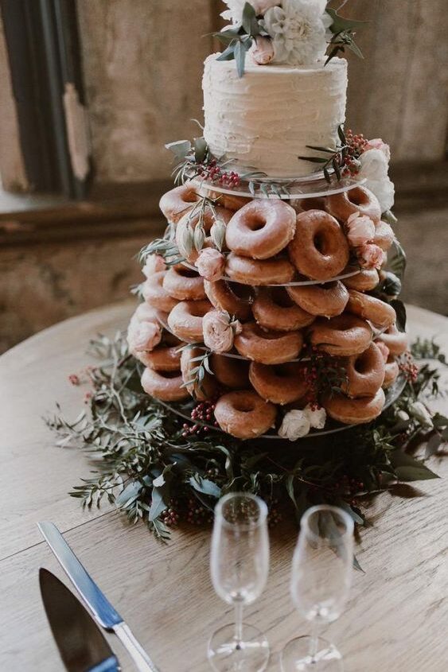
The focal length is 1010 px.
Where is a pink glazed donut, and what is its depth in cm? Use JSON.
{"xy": [261, 228], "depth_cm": 122.2}
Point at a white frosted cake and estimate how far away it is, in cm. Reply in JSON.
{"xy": [273, 113], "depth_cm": 121.9}
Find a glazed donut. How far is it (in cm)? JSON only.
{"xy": [267, 344], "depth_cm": 123.5}
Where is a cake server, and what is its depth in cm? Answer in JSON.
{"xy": [75, 629], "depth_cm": 108.6}
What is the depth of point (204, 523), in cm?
124.5
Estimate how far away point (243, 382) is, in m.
1.327
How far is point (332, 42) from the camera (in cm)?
124.5
